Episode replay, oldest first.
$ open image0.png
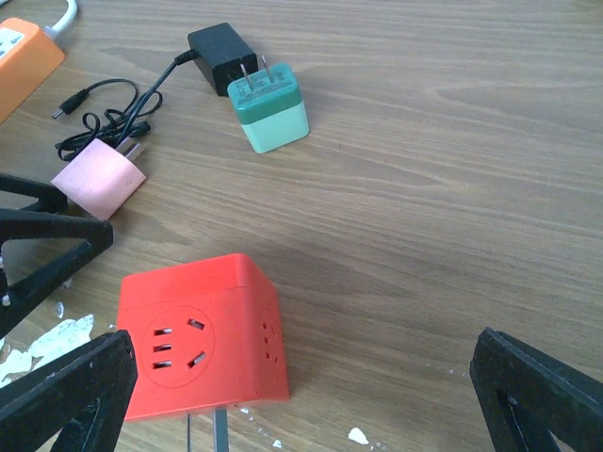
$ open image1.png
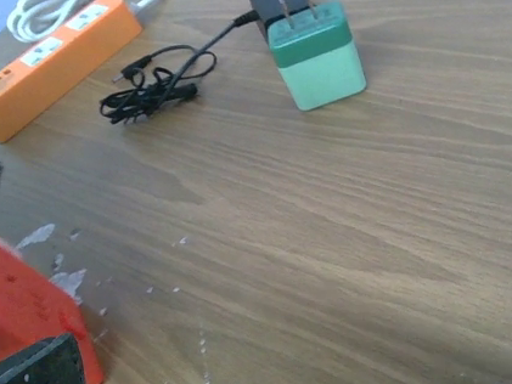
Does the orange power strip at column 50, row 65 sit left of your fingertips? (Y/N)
Y

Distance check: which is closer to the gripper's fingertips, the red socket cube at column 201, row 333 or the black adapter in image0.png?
red socket cube

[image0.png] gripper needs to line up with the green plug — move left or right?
left

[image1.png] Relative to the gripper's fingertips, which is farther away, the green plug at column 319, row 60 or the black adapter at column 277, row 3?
black adapter

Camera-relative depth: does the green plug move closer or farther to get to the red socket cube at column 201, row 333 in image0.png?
closer

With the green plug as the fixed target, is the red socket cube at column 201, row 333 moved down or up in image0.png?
up

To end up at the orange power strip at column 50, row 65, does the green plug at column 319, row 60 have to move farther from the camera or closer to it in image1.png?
farther

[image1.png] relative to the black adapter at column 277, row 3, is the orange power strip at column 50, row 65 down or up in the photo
down

